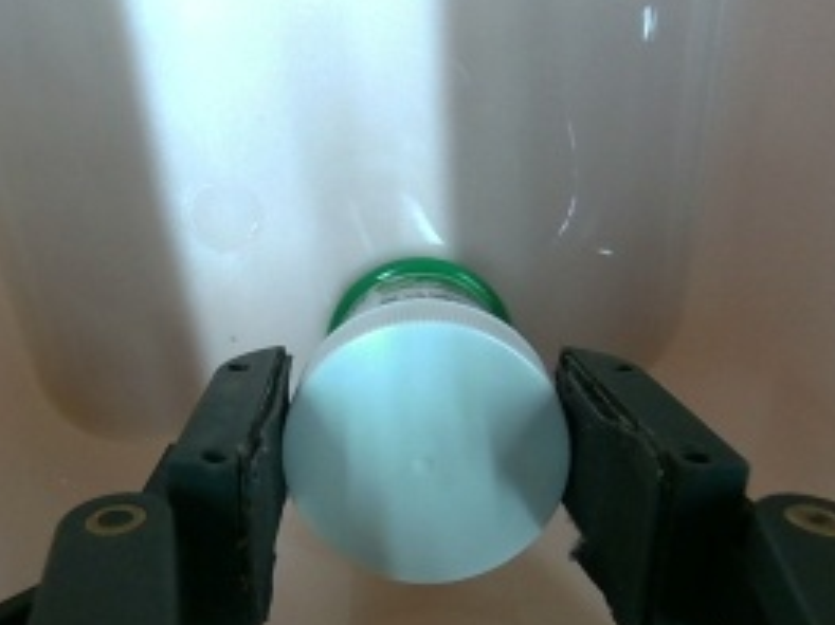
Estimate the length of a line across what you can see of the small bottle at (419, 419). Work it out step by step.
Actual span ~ 3.7 cm
Opposite edges: (310, 362), (563, 494)
Span in the image = sqrt((563 - 310)**2 + (494 - 362)**2) = 285 px
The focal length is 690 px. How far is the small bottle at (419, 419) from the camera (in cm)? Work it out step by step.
Distance = focal length * actual span / span in the image = 690 * 3.7 / 285 = 9.0 cm
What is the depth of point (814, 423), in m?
0.168
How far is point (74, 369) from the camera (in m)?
0.150
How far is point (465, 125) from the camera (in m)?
0.132
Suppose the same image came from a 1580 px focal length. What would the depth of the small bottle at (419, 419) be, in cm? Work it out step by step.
Distance = focal length * actual span / span in the image = 1580 * 3.7 / 285 = 20.5 cm
